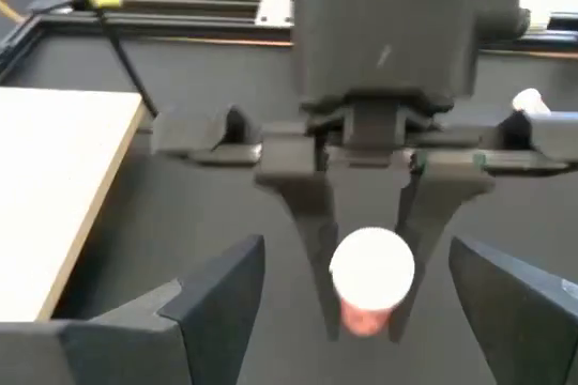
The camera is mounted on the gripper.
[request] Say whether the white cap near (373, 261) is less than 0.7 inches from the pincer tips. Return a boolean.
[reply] true
